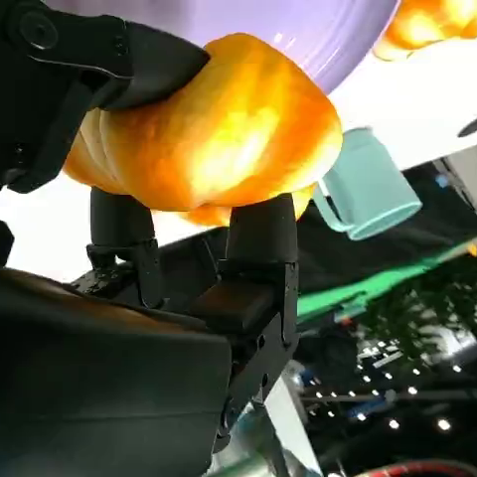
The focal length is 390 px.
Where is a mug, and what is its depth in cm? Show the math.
Position in the image: (373, 198)
Edge pixels: (320, 212), (394, 163)
Span in pixels = √((394 − 320)² + (212 − 163)²) = 89 px
Real span ≈ 8.8 cm
Distance = focal length × real span ÷ span in pixels = 390 × 8.8 ÷ 89 = 38.6 cm
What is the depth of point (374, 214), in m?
0.368
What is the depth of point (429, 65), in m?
0.334
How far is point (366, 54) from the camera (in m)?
0.232
